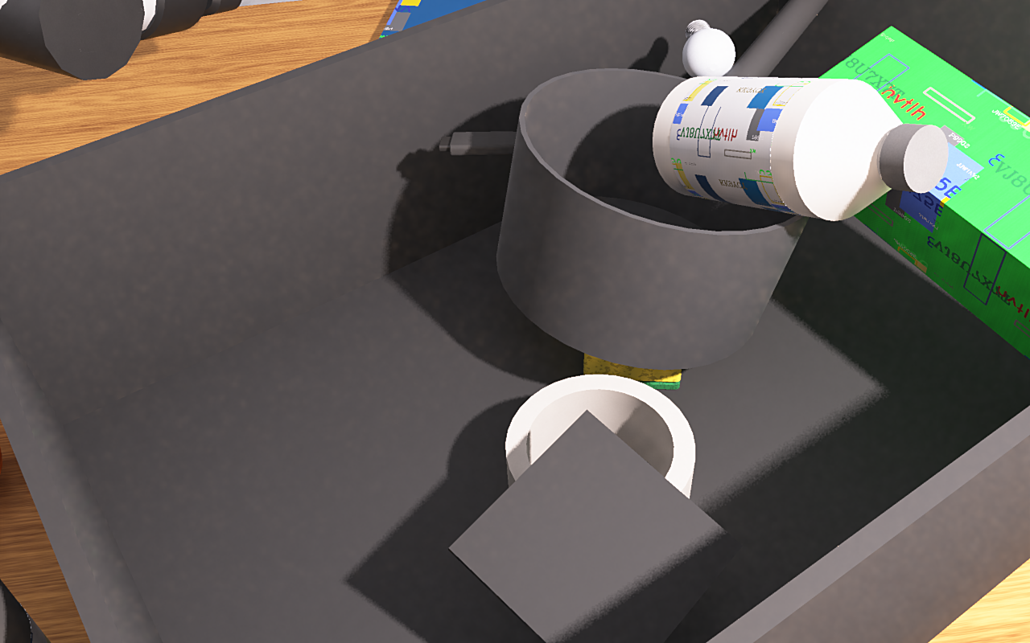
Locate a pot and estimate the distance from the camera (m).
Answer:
(624, 258), 0.492 m

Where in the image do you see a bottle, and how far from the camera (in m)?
(792,145), 0.456 m

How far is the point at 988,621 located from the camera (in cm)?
48.1

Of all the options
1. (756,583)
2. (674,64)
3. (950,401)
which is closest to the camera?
(756,583)

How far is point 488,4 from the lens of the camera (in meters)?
0.597

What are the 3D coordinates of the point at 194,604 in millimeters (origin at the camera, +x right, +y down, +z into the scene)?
(-165, 146, 502)

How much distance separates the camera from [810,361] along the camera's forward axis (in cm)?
60.3

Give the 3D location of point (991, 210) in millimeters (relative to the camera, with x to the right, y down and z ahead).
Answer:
(233, -54, 476)

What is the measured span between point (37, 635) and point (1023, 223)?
1.542ft

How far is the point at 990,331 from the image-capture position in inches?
24.20

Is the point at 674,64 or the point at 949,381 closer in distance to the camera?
the point at 949,381

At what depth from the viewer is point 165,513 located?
0.543m

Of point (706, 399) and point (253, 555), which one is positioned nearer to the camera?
point (253, 555)

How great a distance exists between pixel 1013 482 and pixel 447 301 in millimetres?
373

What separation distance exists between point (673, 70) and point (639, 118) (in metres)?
0.127

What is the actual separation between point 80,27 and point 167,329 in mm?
188

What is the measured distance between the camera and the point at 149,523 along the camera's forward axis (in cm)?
53.8

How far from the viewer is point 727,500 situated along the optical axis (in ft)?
1.751

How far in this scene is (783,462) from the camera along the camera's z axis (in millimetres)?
550
